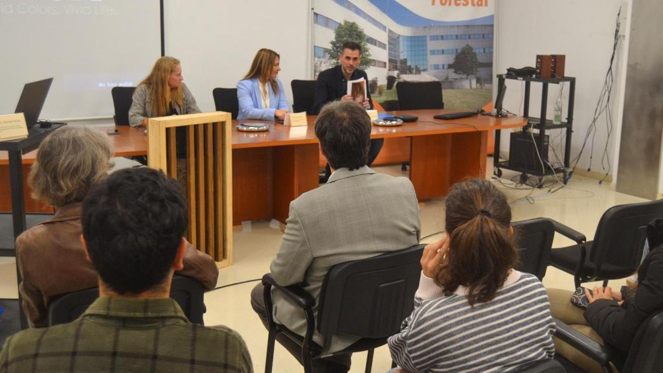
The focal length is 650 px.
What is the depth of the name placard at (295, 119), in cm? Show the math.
Endpoints: (283, 120), (307, 118)
Real span ~ 17.1 cm
Apparent span = sqrt((307 - 283)**2 + (120 - 118)**2) = 24 px
Depth = focal length * real span / apparent span = 650 * 17.1 / 24 = 463.1 cm
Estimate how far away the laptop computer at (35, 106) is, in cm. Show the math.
Endpoints: (49, 77), (29, 130)
Real span ~ 25.7 cm
Apparent span = sqrt((49 - 29)**2 + (130 - 77)**2) = 57 px
Depth = focal length * real span / apparent span = 650 * 25.7 / 57 = 293.1 cm
